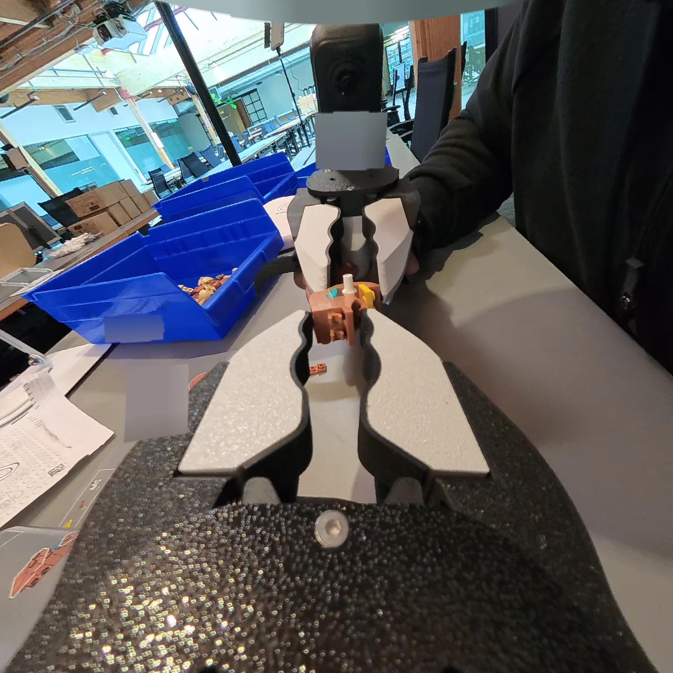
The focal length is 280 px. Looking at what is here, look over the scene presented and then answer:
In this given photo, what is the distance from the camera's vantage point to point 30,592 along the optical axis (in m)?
0.145

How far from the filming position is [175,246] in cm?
51.4

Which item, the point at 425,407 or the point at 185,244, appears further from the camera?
the point at 185,244

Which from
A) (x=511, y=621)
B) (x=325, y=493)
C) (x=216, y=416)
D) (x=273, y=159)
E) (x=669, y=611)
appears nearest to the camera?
(x=511, y=621)

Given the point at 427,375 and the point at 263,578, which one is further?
the point at 427,375

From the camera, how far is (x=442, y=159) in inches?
12.96

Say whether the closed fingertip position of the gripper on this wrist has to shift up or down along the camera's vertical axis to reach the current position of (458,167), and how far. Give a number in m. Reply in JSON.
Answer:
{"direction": "up", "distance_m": 0.183}

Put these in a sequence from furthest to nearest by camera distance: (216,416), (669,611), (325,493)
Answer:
(325,493)
(669,611)
(216,416)

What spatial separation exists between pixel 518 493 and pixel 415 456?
0.021 m

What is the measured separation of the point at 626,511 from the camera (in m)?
0.130

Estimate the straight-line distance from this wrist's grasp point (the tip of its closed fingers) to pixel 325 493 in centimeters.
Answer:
11.5

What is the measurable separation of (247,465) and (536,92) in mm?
346

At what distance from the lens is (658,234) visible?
0.152 metres

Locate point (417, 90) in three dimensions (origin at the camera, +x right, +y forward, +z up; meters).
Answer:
(0.289, 1.012, 0.882)

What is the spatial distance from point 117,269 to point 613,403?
25.43 inches

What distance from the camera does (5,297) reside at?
138.4cm

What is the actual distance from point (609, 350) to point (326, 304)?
0.199 metres

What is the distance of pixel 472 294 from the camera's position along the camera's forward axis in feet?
0.891

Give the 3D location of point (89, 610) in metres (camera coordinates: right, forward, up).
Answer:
(-0.035, 0.040, -0.039)

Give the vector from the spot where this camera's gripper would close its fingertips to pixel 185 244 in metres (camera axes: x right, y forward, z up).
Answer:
(-0.269, 0.361, 0.153)

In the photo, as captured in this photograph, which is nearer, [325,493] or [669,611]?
[669,611]

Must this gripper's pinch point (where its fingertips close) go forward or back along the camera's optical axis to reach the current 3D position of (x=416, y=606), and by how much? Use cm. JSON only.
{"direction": "back", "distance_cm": 10.2}

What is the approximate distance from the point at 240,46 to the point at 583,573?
7.179 metres

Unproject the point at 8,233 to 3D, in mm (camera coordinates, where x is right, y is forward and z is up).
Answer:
(-1632, 1404, 513)

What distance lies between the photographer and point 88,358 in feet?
1.367

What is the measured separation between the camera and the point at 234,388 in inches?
3.25

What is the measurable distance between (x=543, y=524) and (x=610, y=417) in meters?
0.158
